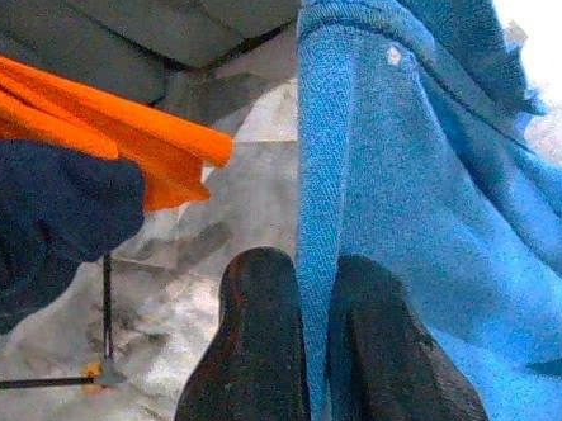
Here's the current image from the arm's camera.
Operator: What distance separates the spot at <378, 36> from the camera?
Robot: 0.096 m
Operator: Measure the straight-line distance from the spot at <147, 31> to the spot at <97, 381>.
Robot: 0.739 m
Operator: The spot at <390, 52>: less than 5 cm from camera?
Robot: no
